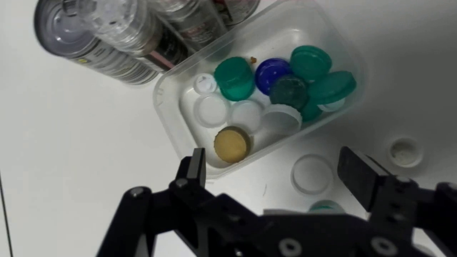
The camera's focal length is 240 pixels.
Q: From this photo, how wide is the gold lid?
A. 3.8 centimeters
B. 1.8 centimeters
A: A. 3.8 centimeters
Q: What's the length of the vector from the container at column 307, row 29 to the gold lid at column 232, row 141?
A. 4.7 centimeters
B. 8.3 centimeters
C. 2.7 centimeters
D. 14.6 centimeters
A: D. 14.6 centimeters
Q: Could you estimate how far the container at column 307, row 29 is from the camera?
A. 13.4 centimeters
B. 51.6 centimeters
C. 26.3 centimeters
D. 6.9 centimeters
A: C. 26.3 centimeters
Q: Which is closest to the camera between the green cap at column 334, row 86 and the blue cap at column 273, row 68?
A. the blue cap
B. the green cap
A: B. the green cap
